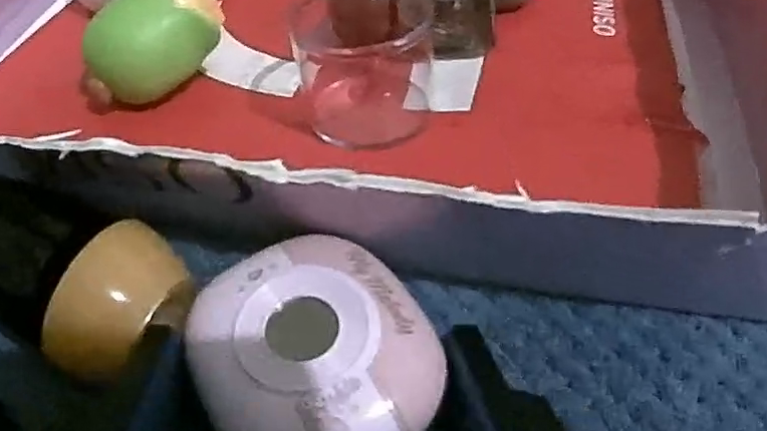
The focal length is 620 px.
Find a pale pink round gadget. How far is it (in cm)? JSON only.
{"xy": [316, 363], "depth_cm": 10.4}
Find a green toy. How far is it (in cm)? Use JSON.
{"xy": [155, 32], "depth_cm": 18.2}
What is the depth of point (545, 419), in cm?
8.9
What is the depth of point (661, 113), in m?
0.161
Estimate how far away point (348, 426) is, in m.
0.099
